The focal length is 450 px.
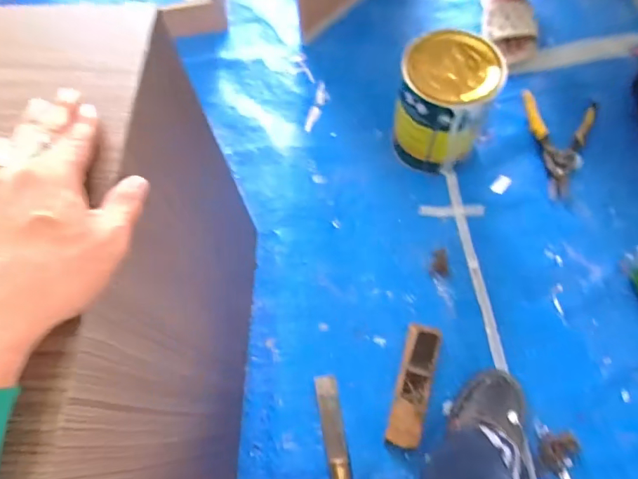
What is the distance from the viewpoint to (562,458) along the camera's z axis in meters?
0.681

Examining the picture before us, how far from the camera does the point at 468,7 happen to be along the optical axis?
1040 mm

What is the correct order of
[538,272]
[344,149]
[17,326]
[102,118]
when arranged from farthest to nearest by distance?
[344,149] > [538,272] > [102,118] > [17,326]

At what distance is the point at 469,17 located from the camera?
3.379 feet

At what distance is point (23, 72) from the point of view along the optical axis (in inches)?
14.85

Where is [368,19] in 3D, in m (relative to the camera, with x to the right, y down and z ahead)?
(0.119, -0.524, 1.075)

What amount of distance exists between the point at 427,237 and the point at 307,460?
43.3 cm

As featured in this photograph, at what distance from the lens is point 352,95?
0.965m

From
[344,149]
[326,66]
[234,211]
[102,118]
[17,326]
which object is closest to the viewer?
[17,326]

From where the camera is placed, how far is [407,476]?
68.2 centimetres

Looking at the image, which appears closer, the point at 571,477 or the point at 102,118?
the point at 102,118

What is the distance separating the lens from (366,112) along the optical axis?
939mm

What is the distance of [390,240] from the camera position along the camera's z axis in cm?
83.8

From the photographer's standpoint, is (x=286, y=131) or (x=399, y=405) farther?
(x=286, y=131)

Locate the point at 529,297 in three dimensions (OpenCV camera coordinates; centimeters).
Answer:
(36.2, 10.0, 77.4)

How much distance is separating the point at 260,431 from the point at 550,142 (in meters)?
0.747

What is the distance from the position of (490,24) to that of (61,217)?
1.012m

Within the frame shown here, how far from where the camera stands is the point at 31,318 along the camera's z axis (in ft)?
0.812

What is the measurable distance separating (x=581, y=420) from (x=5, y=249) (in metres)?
0.789

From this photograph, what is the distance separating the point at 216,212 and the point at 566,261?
615mm

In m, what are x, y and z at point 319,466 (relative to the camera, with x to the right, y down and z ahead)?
(0.001, 0.354, 0.705)

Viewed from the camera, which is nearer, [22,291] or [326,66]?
[22,291]

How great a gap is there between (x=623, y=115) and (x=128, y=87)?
919mm
